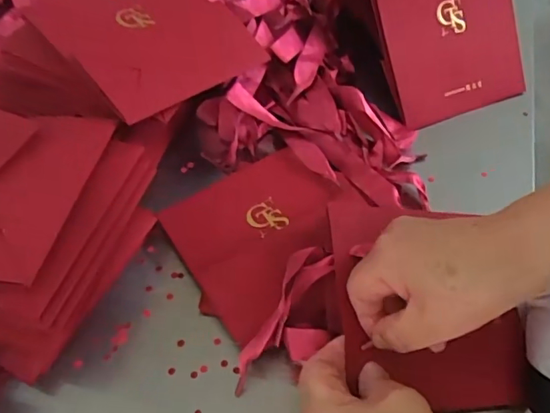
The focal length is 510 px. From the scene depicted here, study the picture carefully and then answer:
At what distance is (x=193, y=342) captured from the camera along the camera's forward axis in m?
0.360

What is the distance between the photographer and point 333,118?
0.448 meters

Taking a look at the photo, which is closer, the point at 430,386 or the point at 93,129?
the point at 430,386

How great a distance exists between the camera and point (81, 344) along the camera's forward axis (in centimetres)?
36.0

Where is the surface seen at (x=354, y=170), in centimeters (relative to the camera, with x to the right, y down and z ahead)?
(6.7, -3.0, 43.1)

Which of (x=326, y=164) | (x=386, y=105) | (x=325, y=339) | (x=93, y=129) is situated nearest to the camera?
(x=325, y=339)

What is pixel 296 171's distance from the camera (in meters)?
0.423

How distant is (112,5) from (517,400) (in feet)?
1.407

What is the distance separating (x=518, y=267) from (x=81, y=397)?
0.929 feet

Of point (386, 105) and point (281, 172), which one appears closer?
point (281, 172)

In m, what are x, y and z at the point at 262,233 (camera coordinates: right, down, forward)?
(-0.009, 0.021, 0.394)

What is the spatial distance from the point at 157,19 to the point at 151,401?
30.1 centimetres

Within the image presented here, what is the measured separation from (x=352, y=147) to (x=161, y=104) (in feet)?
0.525

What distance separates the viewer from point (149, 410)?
33.6 centimetres

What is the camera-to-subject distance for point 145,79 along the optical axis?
0.391 metres

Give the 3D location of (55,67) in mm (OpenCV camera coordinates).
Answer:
(-164, -104, 398)

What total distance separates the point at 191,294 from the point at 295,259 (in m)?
0.086

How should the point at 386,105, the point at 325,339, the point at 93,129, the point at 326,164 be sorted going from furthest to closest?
the point at 386,105
the point at 326,164
the point at 93,129
the point at 325,339

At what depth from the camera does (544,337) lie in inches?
12.24

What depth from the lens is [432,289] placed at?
267 millimetres

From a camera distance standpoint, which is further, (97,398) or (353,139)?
(353,139)

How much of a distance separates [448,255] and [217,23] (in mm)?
290

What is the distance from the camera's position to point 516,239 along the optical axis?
0.261m
